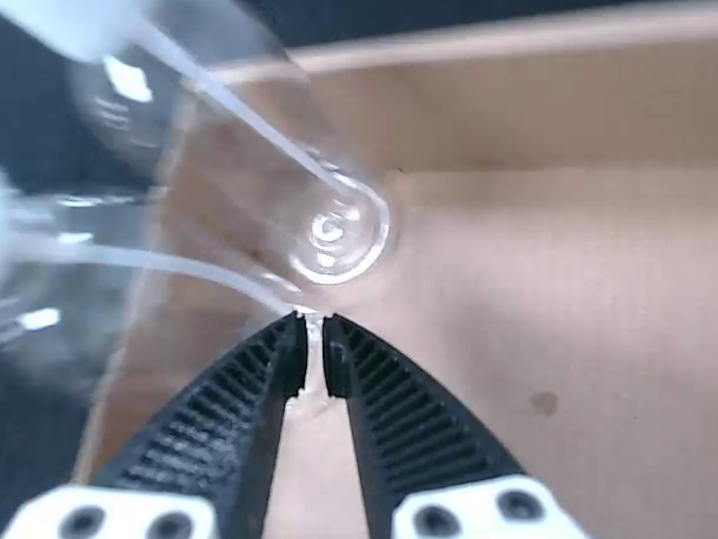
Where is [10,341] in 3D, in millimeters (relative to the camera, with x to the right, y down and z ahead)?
(-147, 31, 225)

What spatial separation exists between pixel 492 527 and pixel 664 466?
0.286 ft

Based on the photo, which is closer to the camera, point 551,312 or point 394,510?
point 394,510

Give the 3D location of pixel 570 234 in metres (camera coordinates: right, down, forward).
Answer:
(0.063, -0.010, 0.162)

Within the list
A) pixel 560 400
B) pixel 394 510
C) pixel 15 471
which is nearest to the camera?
pixel 394 510

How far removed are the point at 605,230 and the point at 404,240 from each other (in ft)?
0.199

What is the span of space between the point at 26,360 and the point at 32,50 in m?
0.165

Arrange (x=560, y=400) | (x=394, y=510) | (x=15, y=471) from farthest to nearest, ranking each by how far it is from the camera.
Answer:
(x=15, y=471) → (x=560, y=400) → (x=394, y=510)

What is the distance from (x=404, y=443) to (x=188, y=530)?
0.037 meters

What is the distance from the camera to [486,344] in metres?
0.161

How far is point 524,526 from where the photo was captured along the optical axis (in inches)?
2.99

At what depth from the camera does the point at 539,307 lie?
0.159 m

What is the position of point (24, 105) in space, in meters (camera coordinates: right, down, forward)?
(-0.167, -0.082, 0.265)

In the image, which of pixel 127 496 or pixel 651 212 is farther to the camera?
pixel 651 212

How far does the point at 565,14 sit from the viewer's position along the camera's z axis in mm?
182

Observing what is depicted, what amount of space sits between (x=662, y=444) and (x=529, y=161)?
0.087 meters

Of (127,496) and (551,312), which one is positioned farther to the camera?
(551,312)

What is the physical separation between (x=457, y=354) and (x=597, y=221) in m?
0.057

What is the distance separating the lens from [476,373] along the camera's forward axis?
160mm

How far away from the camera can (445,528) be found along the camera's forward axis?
0.079 m

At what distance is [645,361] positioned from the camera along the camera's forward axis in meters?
0.146

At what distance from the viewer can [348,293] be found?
18.1cm

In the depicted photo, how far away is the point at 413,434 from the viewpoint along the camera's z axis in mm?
95
